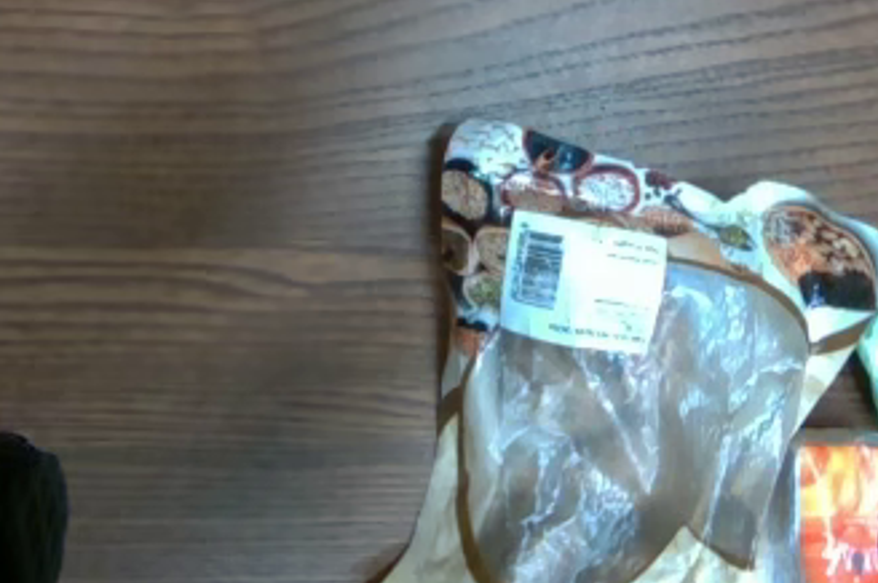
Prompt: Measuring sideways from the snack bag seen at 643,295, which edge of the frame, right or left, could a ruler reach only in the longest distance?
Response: left

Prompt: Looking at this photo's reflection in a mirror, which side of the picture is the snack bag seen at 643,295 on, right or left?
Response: left

